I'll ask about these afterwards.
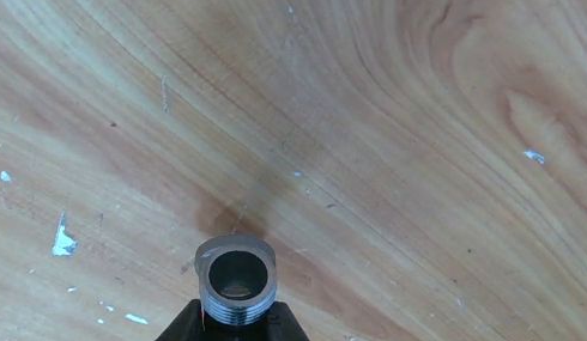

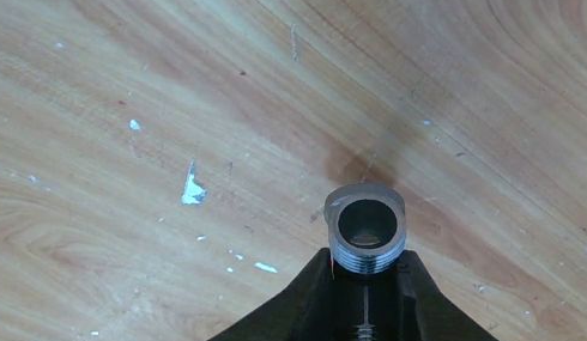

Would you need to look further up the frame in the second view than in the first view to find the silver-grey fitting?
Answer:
Yes
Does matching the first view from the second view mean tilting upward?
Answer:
Yes
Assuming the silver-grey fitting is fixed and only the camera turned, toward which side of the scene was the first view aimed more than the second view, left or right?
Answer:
Right
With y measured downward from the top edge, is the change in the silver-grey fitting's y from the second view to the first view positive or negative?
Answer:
Positive
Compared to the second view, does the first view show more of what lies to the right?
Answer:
Yes
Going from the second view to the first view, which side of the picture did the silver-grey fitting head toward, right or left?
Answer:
Left
